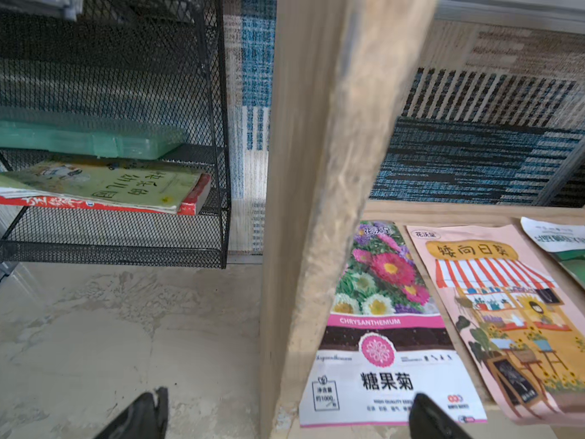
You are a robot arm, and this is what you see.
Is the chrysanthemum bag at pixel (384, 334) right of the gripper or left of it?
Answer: right
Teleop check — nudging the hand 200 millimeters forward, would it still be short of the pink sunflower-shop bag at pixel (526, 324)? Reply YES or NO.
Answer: NO
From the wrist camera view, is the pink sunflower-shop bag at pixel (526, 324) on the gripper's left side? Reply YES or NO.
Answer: NO
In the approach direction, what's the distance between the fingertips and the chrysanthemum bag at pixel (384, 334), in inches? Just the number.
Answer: 3.5
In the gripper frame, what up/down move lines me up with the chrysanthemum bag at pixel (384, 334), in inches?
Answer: down by 2.1
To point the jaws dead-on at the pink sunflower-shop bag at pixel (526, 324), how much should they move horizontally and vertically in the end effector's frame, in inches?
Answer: right by 7.1 and down by 2.2
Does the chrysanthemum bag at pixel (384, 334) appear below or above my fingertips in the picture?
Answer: above
